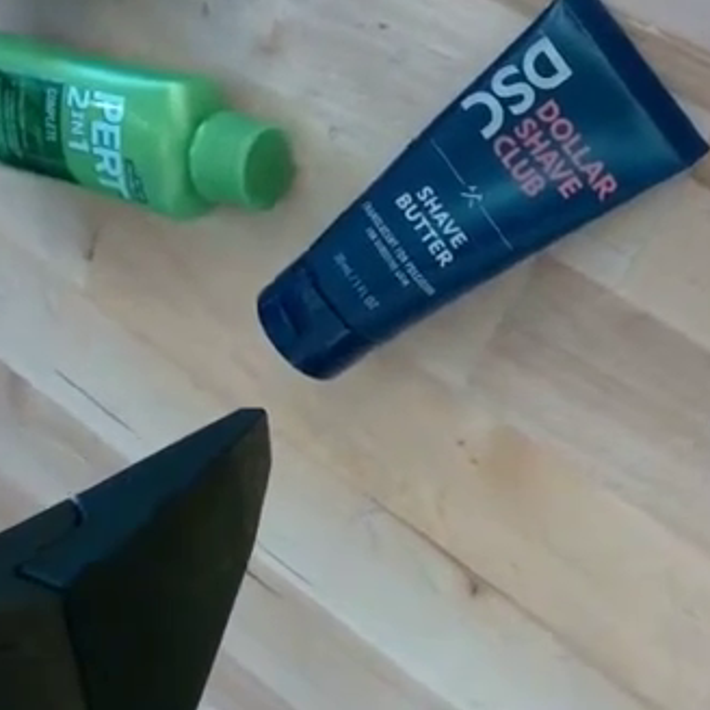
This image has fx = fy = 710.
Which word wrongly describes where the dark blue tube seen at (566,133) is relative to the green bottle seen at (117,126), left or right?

left

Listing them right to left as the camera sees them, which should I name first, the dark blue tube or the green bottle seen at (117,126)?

the dark blue tube

